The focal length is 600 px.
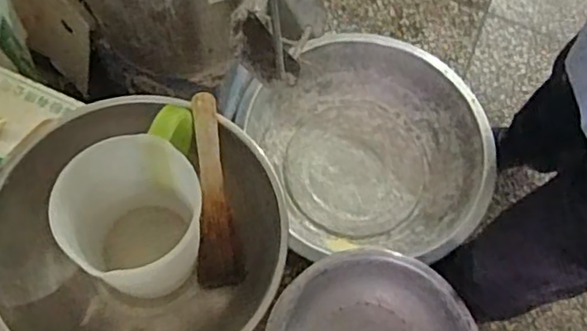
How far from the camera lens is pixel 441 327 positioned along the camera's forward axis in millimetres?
915

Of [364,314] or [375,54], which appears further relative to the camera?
[375,54]

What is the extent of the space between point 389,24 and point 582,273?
0.93 meters

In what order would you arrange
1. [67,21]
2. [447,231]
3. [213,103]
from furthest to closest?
[447,231]
[67,21]
[213,103]

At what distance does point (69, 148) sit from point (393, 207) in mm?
824

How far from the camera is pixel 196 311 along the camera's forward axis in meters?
0.63

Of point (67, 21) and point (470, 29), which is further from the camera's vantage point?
point (470, 29)

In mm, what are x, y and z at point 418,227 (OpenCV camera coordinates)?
(265, 130, 1271)

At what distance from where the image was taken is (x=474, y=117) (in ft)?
4.16

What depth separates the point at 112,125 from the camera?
64.3 cm

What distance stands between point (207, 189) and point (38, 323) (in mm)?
208

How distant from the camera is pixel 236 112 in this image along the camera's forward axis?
47.33 inches

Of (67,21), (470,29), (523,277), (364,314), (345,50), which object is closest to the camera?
(523,277)

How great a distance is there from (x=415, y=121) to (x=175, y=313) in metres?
0.89

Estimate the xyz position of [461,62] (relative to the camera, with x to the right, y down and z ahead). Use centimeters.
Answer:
(41.0, -25.1, 146.3)

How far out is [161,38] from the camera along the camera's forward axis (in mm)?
915

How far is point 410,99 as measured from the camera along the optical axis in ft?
4.55

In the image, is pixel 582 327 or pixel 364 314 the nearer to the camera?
pixel 364 314

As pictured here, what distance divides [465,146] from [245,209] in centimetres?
72.0

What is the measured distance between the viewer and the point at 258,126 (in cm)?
131.4

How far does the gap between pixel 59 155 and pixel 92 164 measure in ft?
0.32

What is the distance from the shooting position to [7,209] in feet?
1.95

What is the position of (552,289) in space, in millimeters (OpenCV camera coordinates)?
(340, 162, 788)
